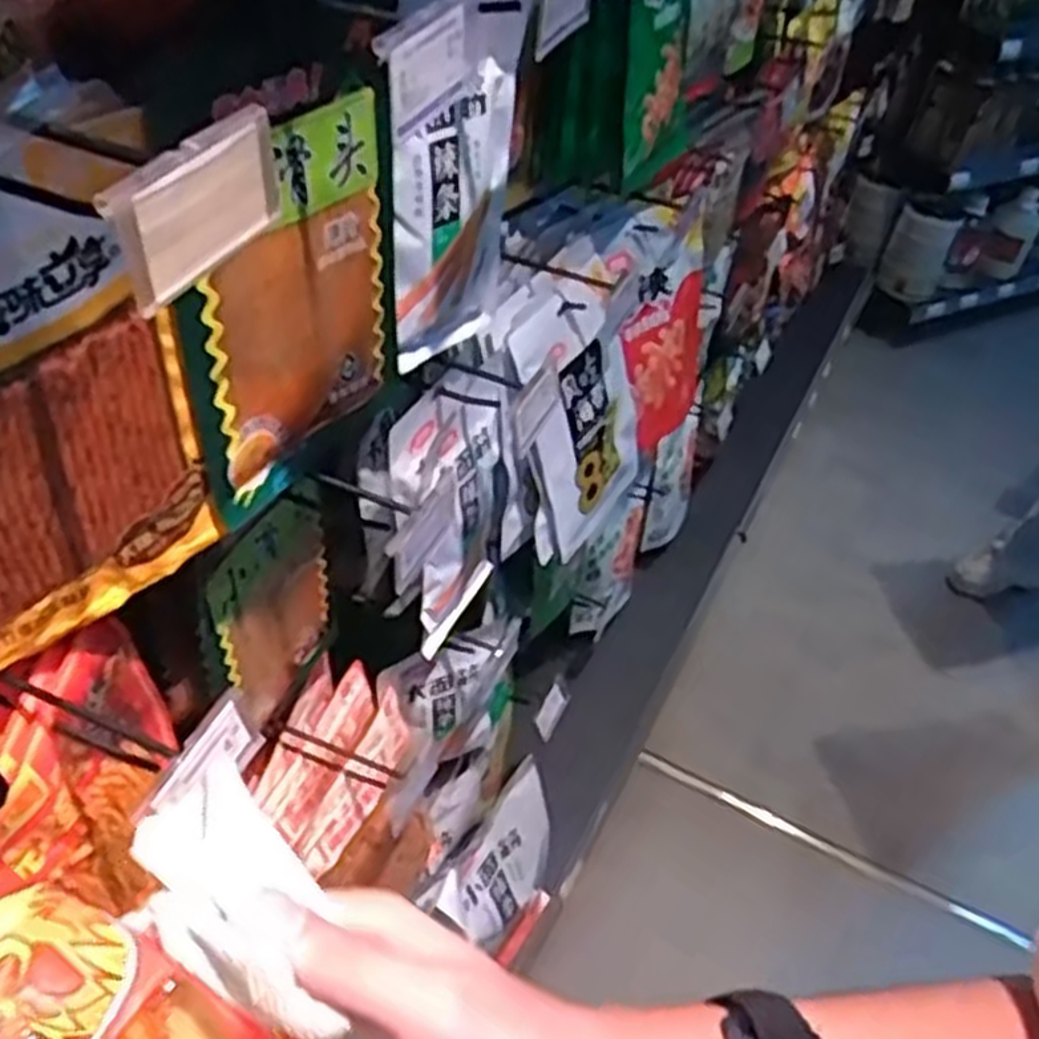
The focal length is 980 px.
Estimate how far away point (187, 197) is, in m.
0.347
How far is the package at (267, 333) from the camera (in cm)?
58.1
